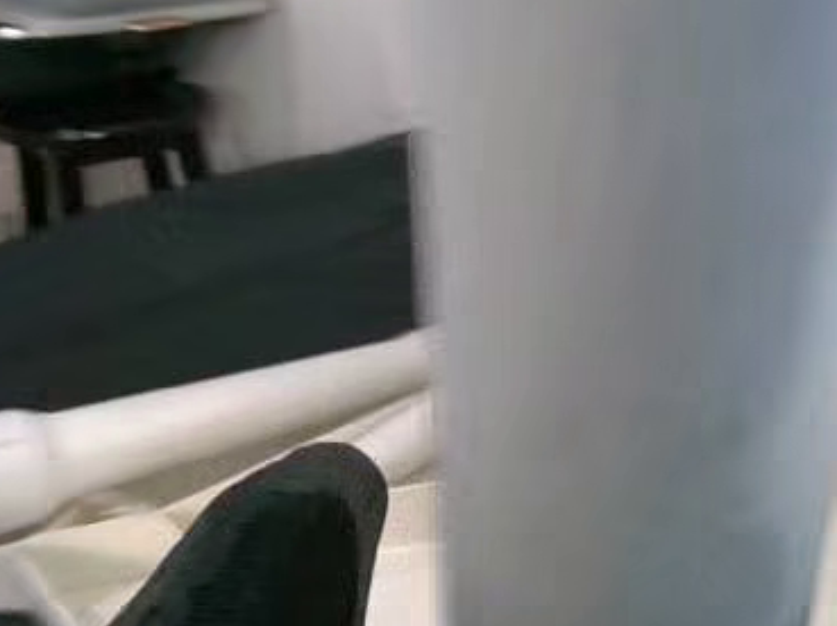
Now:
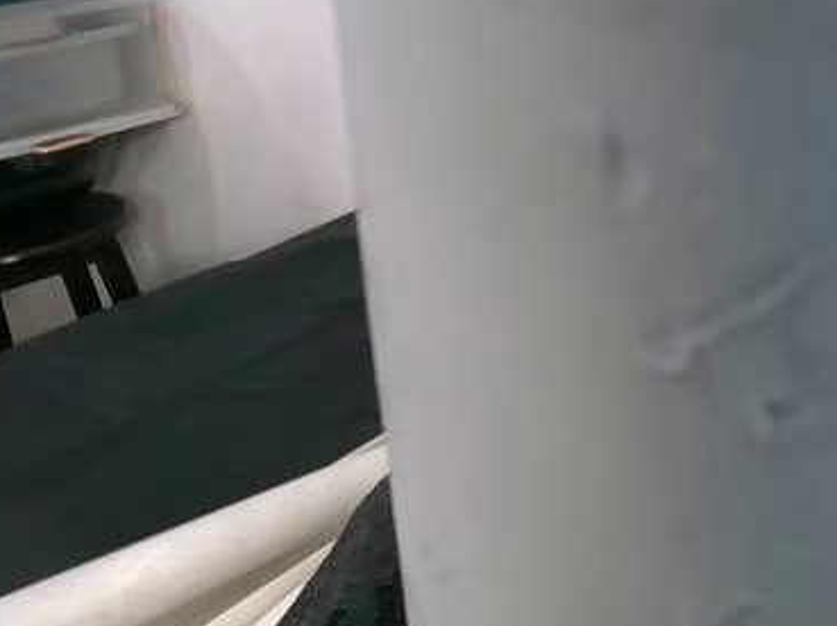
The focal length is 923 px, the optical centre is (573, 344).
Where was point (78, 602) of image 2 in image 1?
[148, 421]
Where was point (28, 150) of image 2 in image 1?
[122, 27]
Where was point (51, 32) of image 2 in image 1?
out of view
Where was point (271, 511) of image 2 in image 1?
[337, 367]
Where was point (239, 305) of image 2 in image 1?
[313, 195]
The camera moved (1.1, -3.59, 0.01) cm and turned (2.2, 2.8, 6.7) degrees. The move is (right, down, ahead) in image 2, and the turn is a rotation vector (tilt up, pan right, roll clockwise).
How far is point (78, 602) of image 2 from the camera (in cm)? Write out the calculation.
In image 1: (148, 421)
Lens distortion: small
Corrected for the turn = (148, 421) rotated by (-2.2, -2.8, -6.7) degrees = (104, 512)
Disparity in y = 512 - 602 = -90 px
Pixels from centre = 512 - 344 = 168 px
Depth = (focal length · move down - pixels from centre · move ahead) / disparity = (923 · (-3.59) - 168 · 0.01) / (-90) = (-3313.57 - 1.68) / (-90) = -3315.25 / (-90) = 36.8 cm
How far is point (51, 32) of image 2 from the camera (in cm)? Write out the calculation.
In image 1: out of view, so can't triangulate
Depth by eye ≈ 95.4 cm
